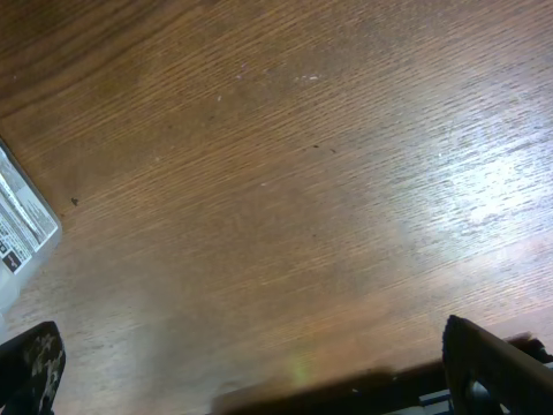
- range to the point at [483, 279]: 288 millimetres
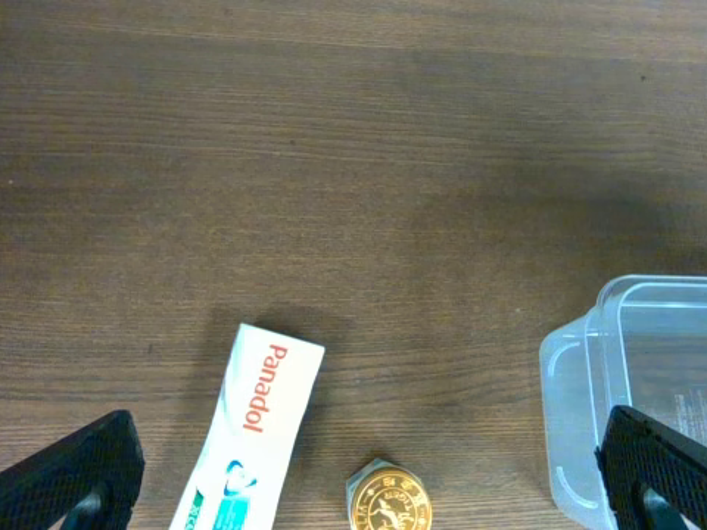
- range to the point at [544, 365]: 305 millimetres
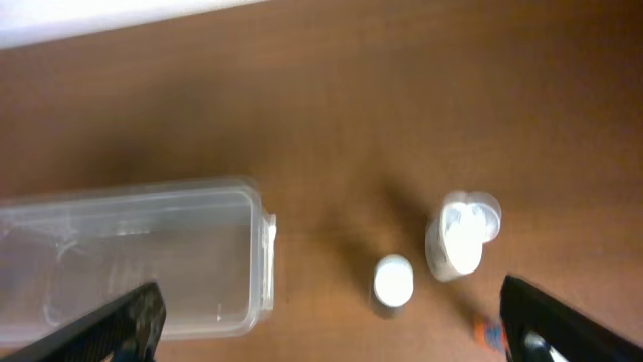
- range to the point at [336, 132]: 440 millimetres
